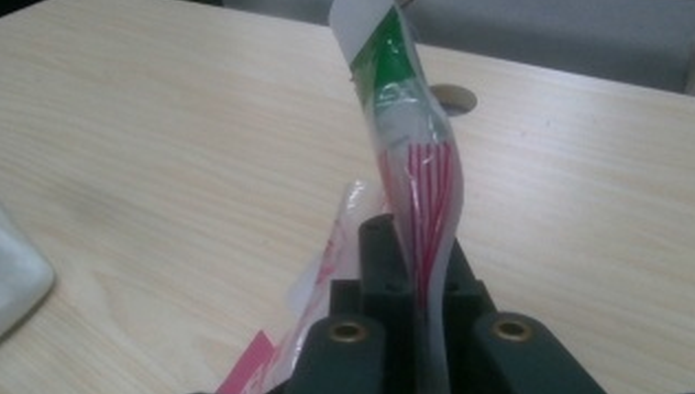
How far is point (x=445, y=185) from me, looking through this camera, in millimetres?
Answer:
90 mm.
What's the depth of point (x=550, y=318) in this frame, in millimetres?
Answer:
Around 234 mm.
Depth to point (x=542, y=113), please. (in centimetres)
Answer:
Roughly 37.0 cm from the viewpoint.
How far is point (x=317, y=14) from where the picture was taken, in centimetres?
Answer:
Somewhere near 222.8 cm.
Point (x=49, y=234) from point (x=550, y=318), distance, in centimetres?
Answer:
approx 30.6 cm
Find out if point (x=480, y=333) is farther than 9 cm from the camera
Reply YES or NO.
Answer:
NO
